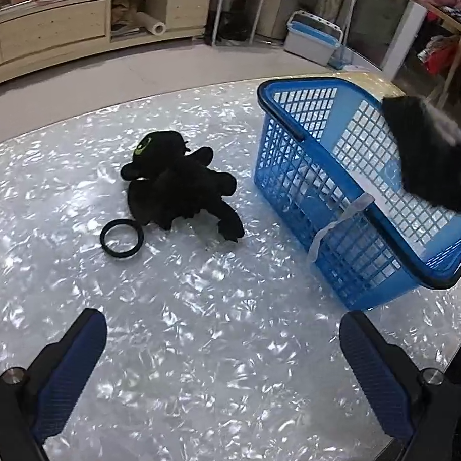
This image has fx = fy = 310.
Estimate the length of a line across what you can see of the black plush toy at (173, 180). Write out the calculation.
Actual span ≈ 13.5 cm
Endpoints: (120, 172), (235, 191)
Span in the image = √((235 - 120)² + (191 - 172)²) = 117 px
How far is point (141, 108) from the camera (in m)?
0.453
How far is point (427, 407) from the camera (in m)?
0.054
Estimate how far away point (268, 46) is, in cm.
177.1
